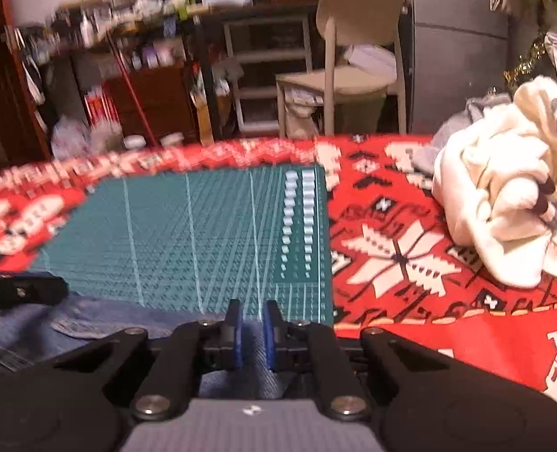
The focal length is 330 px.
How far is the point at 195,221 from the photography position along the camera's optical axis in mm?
322

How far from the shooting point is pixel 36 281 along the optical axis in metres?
0.17

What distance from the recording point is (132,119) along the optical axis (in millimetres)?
1700

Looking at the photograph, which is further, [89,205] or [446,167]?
[89,205]

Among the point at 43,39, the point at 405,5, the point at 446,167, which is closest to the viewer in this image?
the point at 446,167

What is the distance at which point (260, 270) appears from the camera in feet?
0.85

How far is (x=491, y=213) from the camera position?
0.732 feet

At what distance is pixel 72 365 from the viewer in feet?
0.20

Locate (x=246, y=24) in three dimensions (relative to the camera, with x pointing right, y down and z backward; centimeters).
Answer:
(-15.0, -108.6, -155.5)

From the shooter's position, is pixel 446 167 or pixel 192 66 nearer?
pixel 446 167

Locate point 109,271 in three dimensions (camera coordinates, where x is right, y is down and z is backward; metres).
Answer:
(-0.150, 0.041, -0.269)

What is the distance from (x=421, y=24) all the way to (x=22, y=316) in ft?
5.17

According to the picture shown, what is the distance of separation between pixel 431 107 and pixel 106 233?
1487 mm

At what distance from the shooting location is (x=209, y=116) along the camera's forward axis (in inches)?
66.80

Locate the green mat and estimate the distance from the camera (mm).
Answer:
[192,237], 300 mm

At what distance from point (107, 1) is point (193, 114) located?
94.2cm

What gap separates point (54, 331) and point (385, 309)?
8.70 inches

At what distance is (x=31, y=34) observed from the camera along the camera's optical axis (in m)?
1.45
